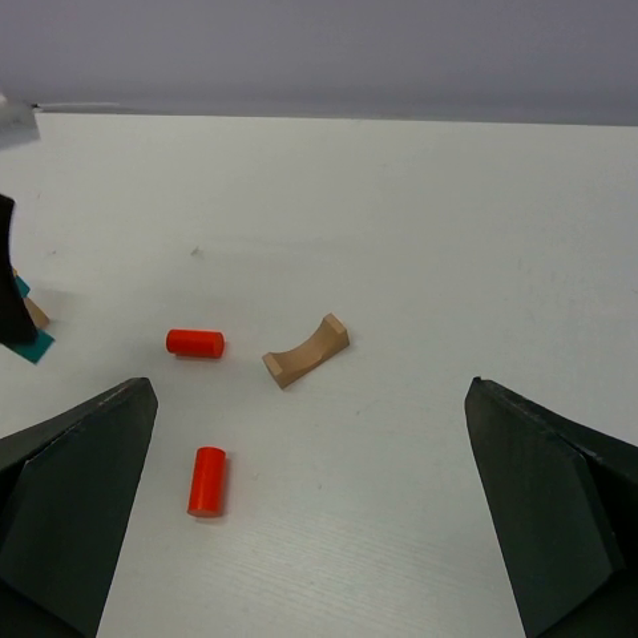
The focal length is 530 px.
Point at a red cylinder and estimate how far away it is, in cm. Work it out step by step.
Location: (209, 471)
Endpoints: (204, 515), (210, 447)
Size in the image = √((210 − 204)² + (515 − 447)²) = 68 px
Real size ≈ 5.1 cm
Depth = focal length × real size ÷ size in the image = 530 × 5.1 ÷ 68 = 39.8 cm
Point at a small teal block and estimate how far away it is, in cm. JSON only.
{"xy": [28, 351], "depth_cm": 40.0}
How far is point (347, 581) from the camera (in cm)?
35.9
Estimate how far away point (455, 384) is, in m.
0.431
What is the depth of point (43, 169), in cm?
75.5
